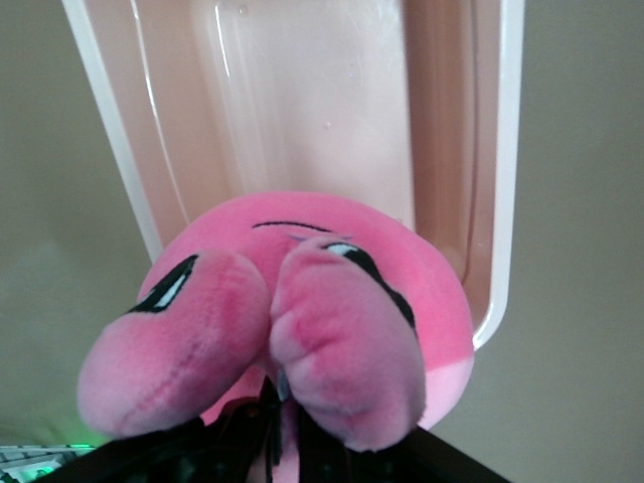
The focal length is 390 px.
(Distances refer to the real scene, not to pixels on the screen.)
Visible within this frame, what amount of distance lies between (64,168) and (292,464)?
397 mm

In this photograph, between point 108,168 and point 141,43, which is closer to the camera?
point 141,43

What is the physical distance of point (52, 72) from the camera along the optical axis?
353mm

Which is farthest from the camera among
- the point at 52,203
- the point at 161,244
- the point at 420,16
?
the point at 52,203

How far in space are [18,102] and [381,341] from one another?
437 mm

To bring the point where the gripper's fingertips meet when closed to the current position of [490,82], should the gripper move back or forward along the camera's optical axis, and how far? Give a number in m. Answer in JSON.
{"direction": "forward", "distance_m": 0.056}

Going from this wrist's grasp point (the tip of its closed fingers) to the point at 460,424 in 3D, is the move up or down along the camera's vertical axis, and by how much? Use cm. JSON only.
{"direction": "down", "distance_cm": 17.3}

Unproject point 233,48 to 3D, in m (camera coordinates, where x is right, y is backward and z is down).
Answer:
(-0.079, -0.335, -0.168)

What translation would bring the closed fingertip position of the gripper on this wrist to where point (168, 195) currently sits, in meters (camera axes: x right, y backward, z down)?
(-0.105, -0.124, -0.095)

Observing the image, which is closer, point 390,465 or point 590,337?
point 390,465

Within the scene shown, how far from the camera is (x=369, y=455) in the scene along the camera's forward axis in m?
0.101

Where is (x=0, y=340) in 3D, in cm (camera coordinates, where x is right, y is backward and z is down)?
(-41.5, -49.4, 12.5)

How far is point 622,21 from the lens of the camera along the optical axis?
1.013ft

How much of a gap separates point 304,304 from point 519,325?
1.318 ft

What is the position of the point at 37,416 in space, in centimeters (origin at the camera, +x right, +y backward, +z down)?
(-40.8, -54.8, 24.6)

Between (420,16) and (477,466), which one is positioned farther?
(420,16)

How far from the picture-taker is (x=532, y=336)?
17.11 inches

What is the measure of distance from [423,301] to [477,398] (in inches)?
15.45

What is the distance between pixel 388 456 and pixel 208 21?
353 mm

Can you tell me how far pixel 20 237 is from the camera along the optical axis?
428 mm

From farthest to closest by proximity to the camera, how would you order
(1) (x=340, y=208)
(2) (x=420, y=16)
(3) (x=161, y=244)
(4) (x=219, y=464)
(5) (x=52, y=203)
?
(5) (x=52, y=203), (2) (x=420, y=16), (3) (x=161, y=244), (1) (x=340, y=208), (4) (x=219, y=464)

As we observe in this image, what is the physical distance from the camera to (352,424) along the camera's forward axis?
0.306 feet

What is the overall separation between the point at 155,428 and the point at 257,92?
1.031 feet

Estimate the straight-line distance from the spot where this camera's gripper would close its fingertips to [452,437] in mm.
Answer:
433

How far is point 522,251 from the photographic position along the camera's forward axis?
393mm

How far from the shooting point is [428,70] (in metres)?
0.331

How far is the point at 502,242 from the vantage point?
0.824 ft
